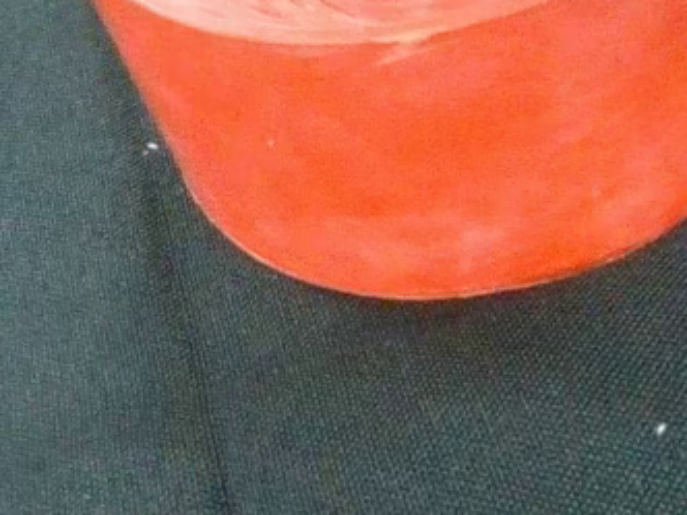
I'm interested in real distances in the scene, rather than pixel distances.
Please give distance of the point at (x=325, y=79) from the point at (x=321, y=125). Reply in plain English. The 3D distance between the point at (x=325, y=79) and the point at (x=321, y=125) comes to 8 mm.
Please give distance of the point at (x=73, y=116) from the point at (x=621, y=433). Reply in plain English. The 3D distance between the point at (x=73, y=116) and the point at (x=621, y=433) comes to 101 mm.
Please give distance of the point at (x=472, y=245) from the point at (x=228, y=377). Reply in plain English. The 3D distance between the point at (x=472, y=245) and the point at (x=228, y=377) comes to 37 mm.
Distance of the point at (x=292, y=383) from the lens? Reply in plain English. In camera coordinates, the point at (x=292, y=383) has a depth of 162 mm.
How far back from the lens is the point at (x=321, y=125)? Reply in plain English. The estimated depth of the point at (x=321, y=125) from the camera is 141 mm.
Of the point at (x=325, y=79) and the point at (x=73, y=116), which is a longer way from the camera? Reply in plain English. When the point at (x=325, y=79) and the point at (x=73, y=116) are compared by camera distance, the farther is the point at (x=73, y=116).
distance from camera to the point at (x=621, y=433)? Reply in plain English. The point at (x=621, y=433) lies at roughly 149 mm from the camera.
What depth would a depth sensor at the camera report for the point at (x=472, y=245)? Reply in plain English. The point at (x=472, y=245) is at a depth of 155 mm.
